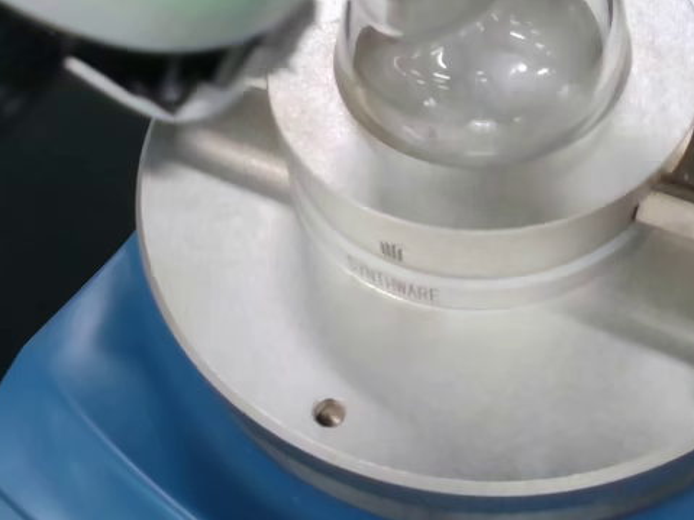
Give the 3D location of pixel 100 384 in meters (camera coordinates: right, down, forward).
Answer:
(-0.055, 0.028, 0.200)

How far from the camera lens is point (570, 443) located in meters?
0.151

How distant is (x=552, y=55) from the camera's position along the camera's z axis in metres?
0.150

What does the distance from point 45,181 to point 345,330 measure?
18.6 centimetres

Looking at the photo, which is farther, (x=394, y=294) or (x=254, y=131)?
(x=254, y=131)

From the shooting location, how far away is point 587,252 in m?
0.155

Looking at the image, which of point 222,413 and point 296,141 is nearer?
point 296,141

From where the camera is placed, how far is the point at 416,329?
164mm

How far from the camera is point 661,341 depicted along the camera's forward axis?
158 mm

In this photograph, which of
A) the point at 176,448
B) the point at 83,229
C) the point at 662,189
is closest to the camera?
the point at 662,189

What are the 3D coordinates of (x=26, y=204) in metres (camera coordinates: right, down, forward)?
(-0.111, -0.019, 0.308)

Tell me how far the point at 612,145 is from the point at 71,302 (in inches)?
5.23

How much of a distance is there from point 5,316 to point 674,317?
8.31 inches

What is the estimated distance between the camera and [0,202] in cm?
31.1

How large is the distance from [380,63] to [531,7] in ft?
0.089

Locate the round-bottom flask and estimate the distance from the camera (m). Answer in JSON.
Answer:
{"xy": [481, 44], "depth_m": 0.151}

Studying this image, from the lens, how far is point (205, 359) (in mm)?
166

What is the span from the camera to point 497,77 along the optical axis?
0.151 m

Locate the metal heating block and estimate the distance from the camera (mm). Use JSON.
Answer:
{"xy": [467, 232], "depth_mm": 145}
